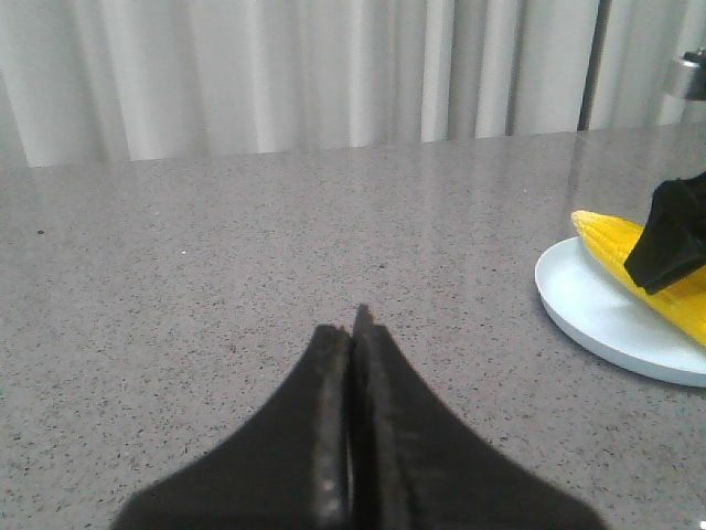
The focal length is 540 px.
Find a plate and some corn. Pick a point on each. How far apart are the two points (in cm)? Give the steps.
Plate: pixel (594, 309), depth ≈ 41.2 cm
Corn: pixel (609, 236), depth ≈ 43.3 cm
Gap in the image plane ≈ 5.9 cm
Depth gap = 43.3 − 41.2 = 2.1 cm
Straight-line distance = √(gap in the image plane² + depth gap²) = √(5.9² + 2.1²) = 6.3 cm
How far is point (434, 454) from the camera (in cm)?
7.2
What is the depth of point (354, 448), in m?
0.098
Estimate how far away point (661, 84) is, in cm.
82.3
